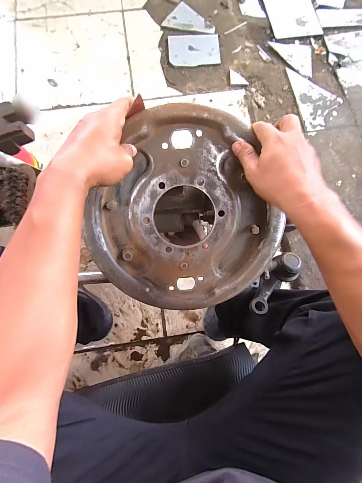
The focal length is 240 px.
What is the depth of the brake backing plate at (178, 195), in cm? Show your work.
Edges: (184, 103), (184, 310)
Real size ≈ 31.3 cm
Size in the image = 310 - 103 = 207 px
Distance = focal length · real size / size in the image = 240 · 31.3 / 207 = 36.3 cm
